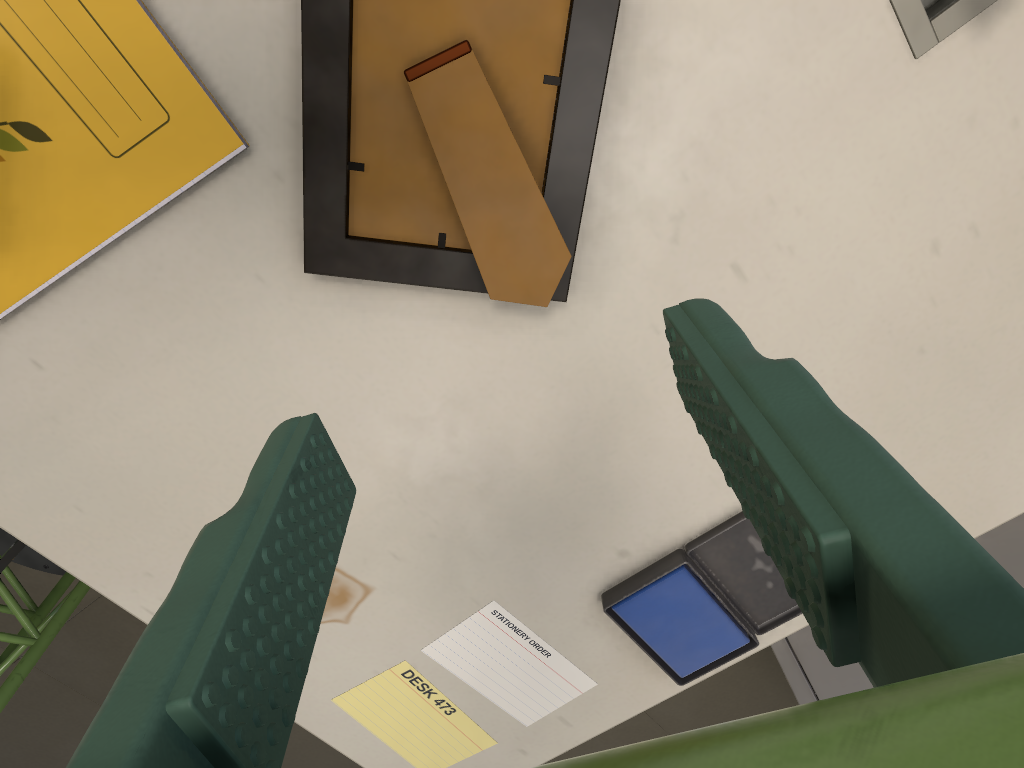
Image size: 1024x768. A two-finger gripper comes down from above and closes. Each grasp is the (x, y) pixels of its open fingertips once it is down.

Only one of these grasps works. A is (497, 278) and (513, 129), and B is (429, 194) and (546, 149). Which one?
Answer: B

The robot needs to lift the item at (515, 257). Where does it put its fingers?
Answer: [[435, 211], [552, 159]]

